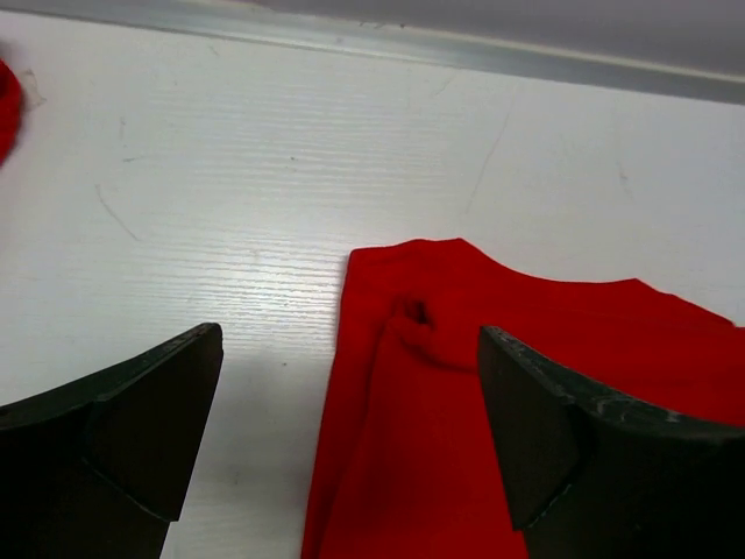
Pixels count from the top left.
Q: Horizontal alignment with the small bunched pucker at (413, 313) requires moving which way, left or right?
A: right
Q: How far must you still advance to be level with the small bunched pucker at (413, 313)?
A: ~7.1 centimeters
